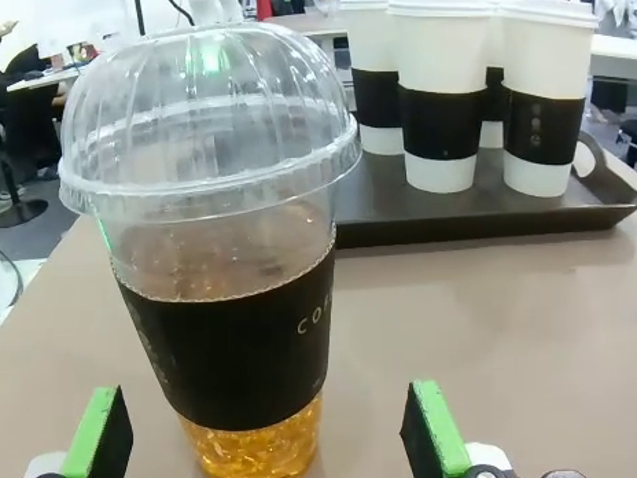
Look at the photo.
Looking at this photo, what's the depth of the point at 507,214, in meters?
0.348 m.
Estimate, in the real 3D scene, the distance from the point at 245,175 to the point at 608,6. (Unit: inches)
164.3 in.
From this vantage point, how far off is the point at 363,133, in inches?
20.6 in.
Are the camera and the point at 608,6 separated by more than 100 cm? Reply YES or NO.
YES.
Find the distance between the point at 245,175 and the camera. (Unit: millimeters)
110 mm.
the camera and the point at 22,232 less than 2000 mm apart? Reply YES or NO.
NO.
